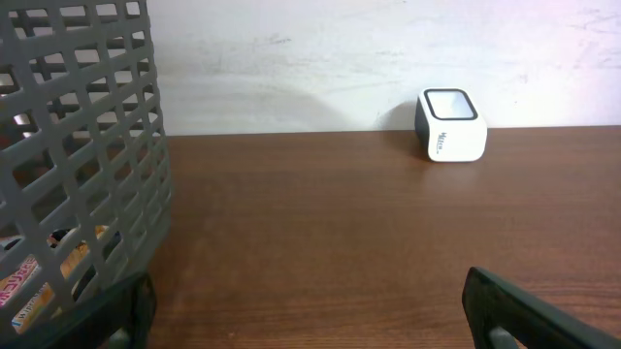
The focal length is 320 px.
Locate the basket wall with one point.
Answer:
(79, 145)

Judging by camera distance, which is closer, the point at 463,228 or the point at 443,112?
the point at 463,228

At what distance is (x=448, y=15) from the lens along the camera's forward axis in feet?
1.74

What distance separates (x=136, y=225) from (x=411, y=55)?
20.05 inches

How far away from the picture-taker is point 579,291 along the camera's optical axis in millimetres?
292

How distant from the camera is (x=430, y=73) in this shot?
1.899 feet

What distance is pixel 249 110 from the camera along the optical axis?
0.61 meters

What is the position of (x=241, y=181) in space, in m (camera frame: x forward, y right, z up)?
(0.473, -0.106, -0.009)

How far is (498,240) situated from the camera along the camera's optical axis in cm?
35.3

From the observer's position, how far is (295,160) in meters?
0.53

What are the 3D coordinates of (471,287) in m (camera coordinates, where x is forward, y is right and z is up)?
(0.092, 0.047, -0.033)

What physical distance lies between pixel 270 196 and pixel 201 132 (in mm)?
281

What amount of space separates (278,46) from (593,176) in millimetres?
537

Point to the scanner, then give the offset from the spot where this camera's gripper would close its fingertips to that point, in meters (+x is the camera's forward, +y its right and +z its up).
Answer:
(451, 127), offset (0.388, 0.216, 0.108)

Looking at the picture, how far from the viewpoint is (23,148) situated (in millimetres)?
153

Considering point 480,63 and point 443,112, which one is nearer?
point 443,112

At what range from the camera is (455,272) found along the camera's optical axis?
31.4 centimetres

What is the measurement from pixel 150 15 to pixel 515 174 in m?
0.64

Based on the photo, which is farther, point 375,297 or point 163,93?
point 163,93
